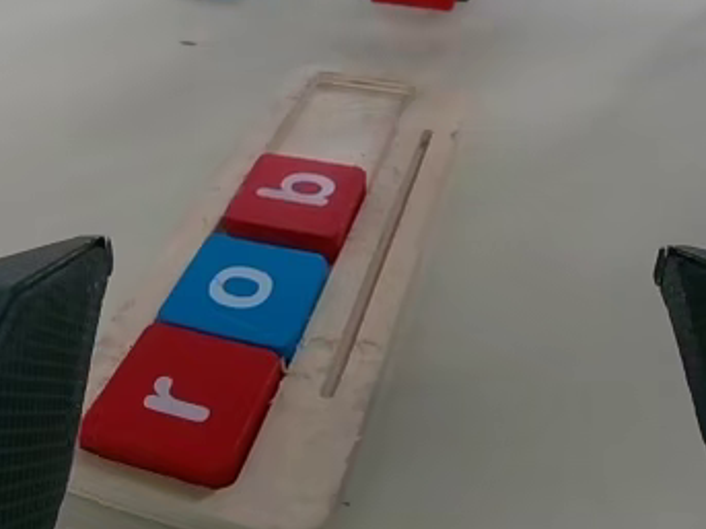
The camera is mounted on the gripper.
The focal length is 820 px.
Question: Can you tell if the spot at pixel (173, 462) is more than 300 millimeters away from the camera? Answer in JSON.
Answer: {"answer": false}

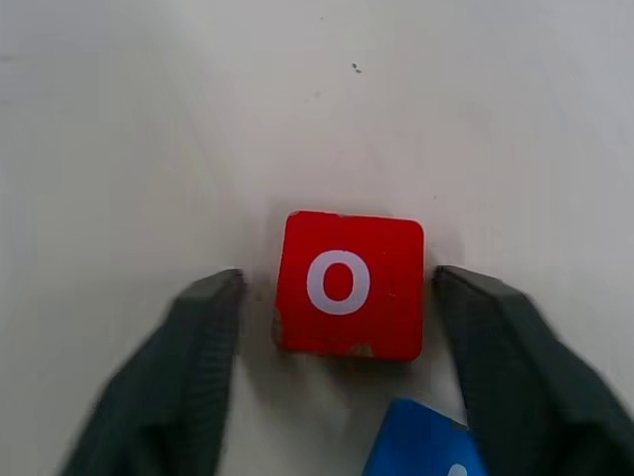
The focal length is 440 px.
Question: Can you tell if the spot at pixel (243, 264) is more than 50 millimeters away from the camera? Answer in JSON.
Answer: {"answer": true}

